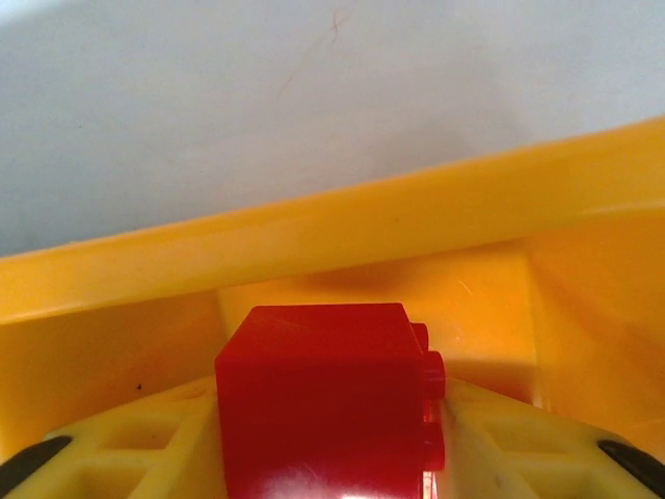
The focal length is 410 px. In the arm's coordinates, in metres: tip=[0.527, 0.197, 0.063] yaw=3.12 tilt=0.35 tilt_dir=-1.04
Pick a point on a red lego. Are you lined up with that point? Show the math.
Red lego: pixel (322, 395)
Where the gripper would land: (336, 395)
Gap right in the image ~ 0.001 m
Gap up in the image ~ 0.010 m
Image right, in the arm's axes = (cos(yaw), sin(yaw)) = (cos(3.12), sin(3.12)) = (-1.000, 0.022)
Image up, in the arm's axes = (-sin(yaw), cos(yaw)) = (-0.022, -1.000)
Move = gap right * image right + gap up * image up = 0.001 * (-1.000, 0.022) + 0.010 * (-0.022, -1.000) = (-0.001, -0.010) m
Target = tip + move = (0.527, 0.197) + (-0.001, -0.010) = (0.526, 0.187) m
Distance to move = sqrt((-0.001)**2 + (-0.010)**2) = 0.010 m
Lined up (within 0.02 m)? 0.010 < 0.02, so yes
